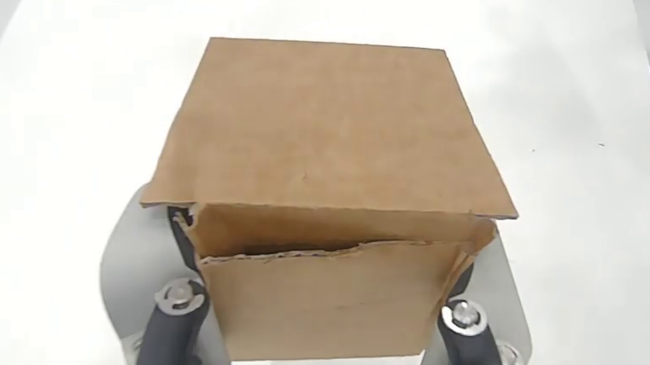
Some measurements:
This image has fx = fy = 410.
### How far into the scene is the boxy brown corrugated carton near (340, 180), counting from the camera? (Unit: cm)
roughly 9.3 cm

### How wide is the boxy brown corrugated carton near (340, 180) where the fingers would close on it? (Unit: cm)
roughly 8.2 cm

